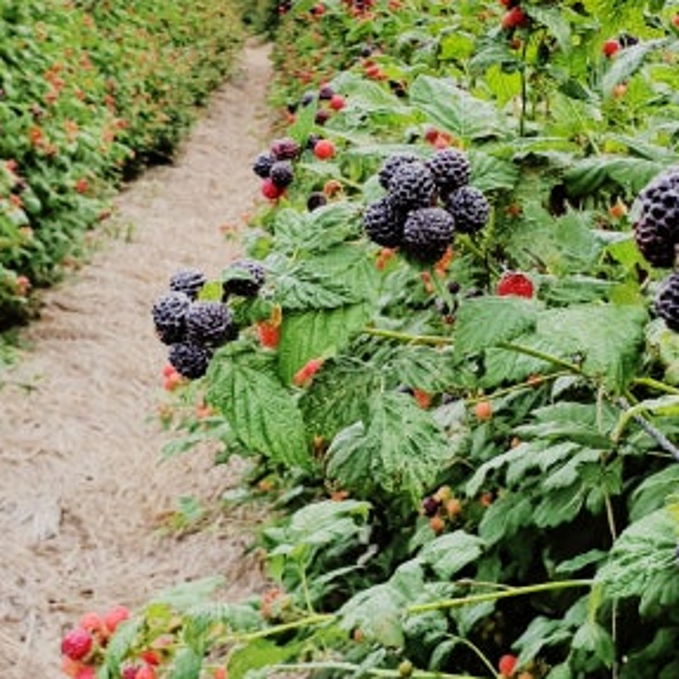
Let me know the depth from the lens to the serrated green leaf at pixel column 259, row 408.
About 424 millimetres.

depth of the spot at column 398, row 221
I'd estimate 409 millimetres.

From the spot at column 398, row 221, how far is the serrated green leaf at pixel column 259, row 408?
It comes to 74 millimetres.

